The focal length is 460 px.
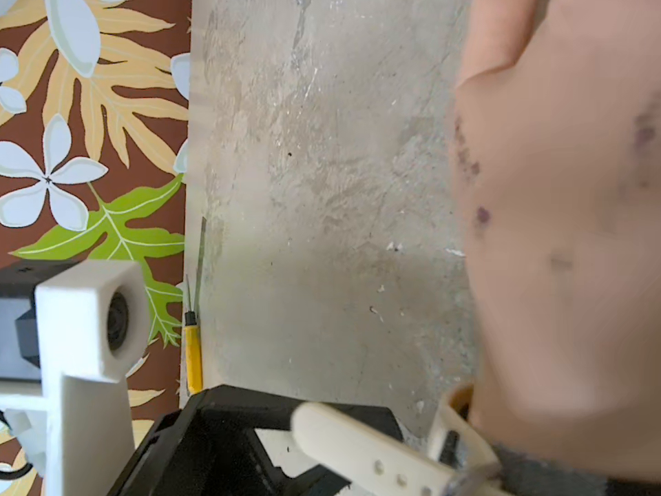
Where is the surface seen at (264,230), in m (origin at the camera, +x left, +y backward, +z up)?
(0.054, -0.367, 0.013)

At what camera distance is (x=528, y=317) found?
0.115 meters

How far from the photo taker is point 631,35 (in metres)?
0.104

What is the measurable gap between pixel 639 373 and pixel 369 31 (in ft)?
0.657

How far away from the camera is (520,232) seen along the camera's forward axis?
117mm

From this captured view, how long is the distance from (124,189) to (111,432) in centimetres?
53.5

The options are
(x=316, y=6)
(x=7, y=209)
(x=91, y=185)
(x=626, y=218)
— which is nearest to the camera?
(x=626, y=218)

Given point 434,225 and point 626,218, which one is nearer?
point 626,218

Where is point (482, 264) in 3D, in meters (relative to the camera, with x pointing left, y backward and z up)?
(-0.038, -0.126, -0.004)

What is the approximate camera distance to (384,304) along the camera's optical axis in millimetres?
233

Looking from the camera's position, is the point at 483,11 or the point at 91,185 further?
the point at 91,185

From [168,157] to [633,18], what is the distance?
0.638 m

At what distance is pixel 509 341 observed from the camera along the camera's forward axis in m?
0.119

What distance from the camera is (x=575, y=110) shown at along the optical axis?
11.1 centimetres

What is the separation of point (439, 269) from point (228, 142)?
0.317 metres

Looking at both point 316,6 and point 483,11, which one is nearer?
point 483,11

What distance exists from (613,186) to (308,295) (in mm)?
216

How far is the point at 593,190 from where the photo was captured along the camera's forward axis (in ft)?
0.347

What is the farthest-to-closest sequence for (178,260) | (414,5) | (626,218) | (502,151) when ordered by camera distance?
(178,260) → (414,5) → (502,151) → (626,218)

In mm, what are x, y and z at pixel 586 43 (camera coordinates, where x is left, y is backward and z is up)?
(-54, -112, 41)

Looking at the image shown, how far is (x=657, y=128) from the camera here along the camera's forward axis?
0.099m

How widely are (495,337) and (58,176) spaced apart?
0.624 metres

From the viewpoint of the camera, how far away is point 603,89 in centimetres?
10.7
